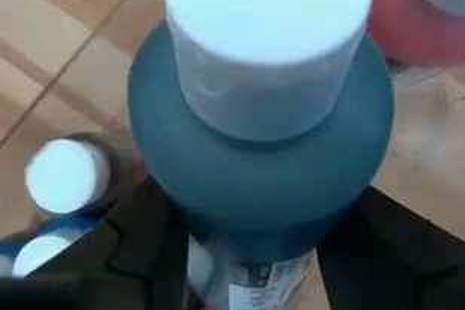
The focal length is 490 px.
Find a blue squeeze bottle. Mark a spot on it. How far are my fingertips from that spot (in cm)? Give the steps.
Where the fingertips would meet: pixel (252, 180), depth ~ 10.9 cm
Blue squeeze bottle: pixel (267, 125), depth ~ 6.9 cm
Ahead = object depth - fingertip depth = 6.9 - 10.9 = -4.0 cm
Right of the fingertips ~ -0.2 cm
Down from the fingertips ~ -1.4 cm
Straight-line distance = sqrt(ahead**2 + right**2 + down**2) = sqrt((-4.0)**2 + (-0.2)**2 + (-1.4)**2) = 4.2 cm
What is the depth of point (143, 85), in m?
0.08
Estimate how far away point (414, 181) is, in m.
0.27
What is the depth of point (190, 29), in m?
0.06
